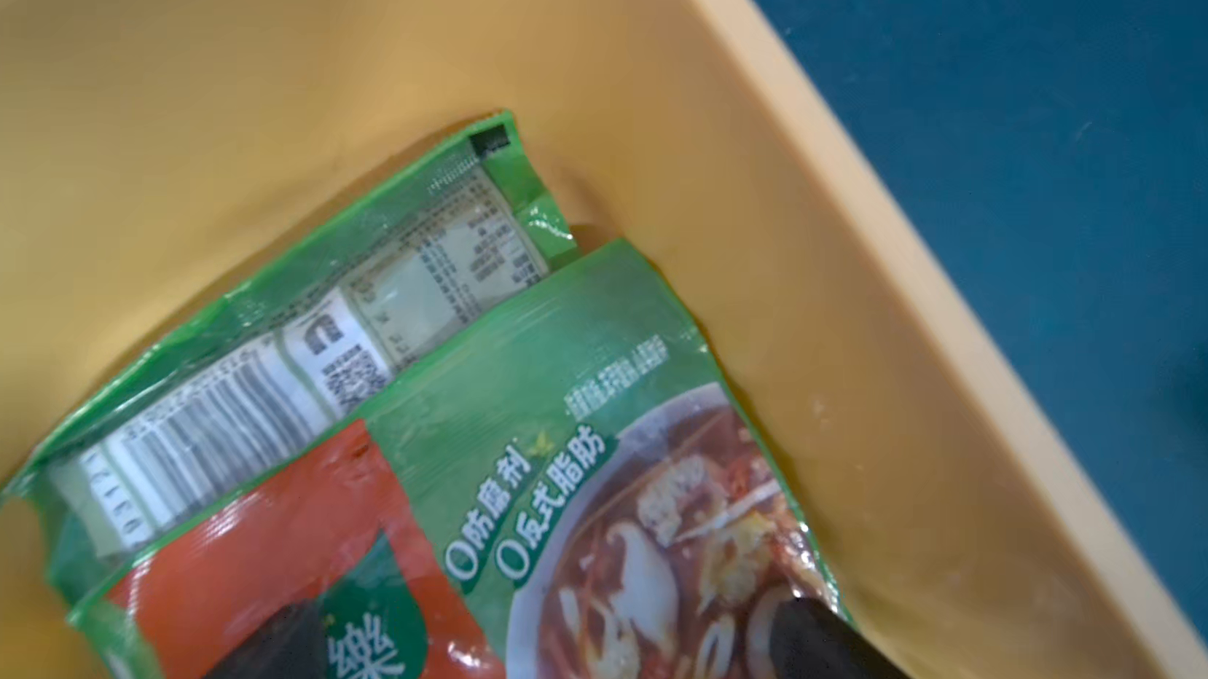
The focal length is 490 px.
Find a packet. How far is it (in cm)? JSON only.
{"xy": [226, 398], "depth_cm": 9.2}
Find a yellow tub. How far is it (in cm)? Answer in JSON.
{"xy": [110, 114], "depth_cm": 7.2}
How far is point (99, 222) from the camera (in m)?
0.085
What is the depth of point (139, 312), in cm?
10.3
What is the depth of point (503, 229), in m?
0.098
